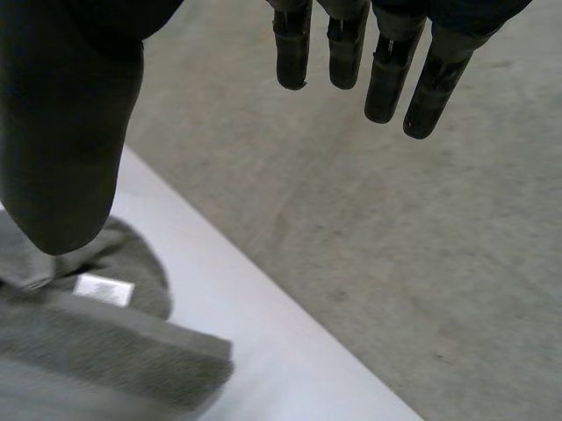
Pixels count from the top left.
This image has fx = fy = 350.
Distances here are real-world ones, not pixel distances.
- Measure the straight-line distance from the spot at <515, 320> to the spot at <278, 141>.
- 21.2 inches.
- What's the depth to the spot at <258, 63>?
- 29.8 inches.
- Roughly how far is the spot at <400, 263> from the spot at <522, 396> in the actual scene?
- 11.0 inches.
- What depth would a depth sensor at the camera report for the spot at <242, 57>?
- 30.5 inches.
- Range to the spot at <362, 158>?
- 26.3 inches.
